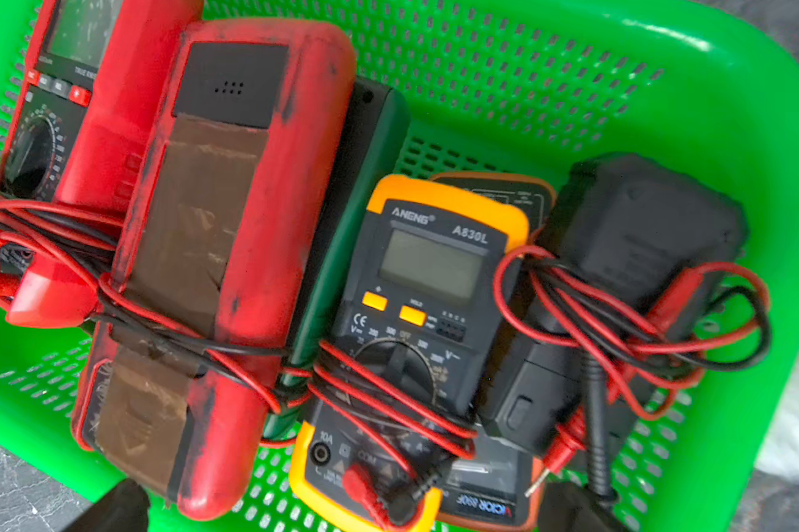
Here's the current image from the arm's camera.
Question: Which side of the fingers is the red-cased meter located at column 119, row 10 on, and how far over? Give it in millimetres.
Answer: Left: 103 millimetres.

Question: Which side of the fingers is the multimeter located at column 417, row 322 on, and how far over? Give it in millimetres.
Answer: Right: 25 millimetres.

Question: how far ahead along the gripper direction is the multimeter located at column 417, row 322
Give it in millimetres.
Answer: 78 millimetres.

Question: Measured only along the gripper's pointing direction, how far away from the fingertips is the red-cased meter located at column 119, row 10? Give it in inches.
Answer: 5.6 inches.

